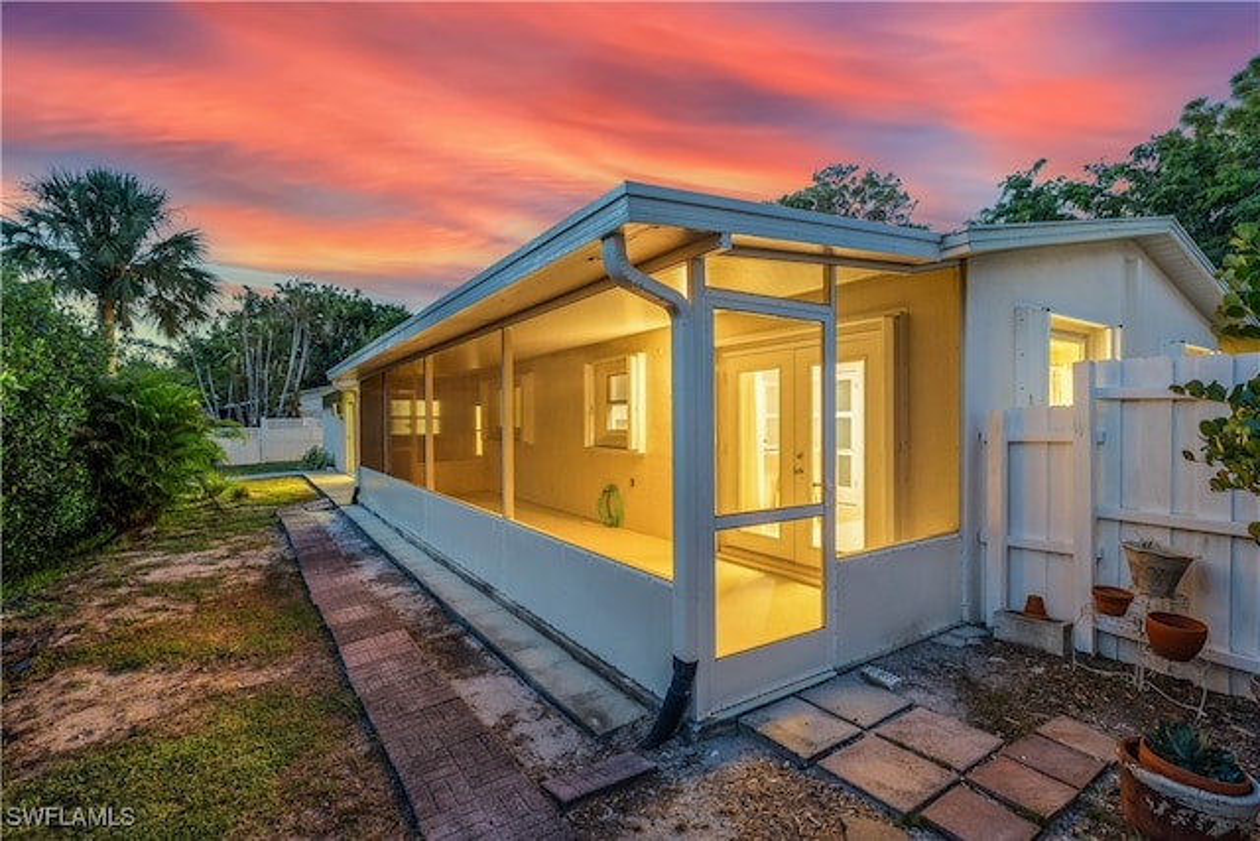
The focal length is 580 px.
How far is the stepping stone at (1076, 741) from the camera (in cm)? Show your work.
Edge pixels: (1042, 724), (1116, 757)
Real span ~ 37.4 cm
Span in pixels = sqrt((1116 - 1042)**2 + (757 - 724)**2) = 81 px
Depth = focal length * real span / span in pixels = 580 * 37.4 / 81 = 267.8 cm
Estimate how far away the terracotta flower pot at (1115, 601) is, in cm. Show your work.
Edge pixels: (1091, 597), (1134, 597)
Real span ~ 24.7 cm
Span in pixels = 1134 - 1091 = 43 px
Depth = focal length * real span / span in pixels = 580 * 24.7 / 43 = 333.2 cm
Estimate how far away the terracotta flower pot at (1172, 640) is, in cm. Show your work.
Edge pixels: (1145, 635), (1208, 635)
Real span ~ 32.8 cm
Span in pixels = 1208 - 1145 = 63 px
Depth = focal length * real span / span in pixels = 580 * 32.8 / 63 = 302.0 cm
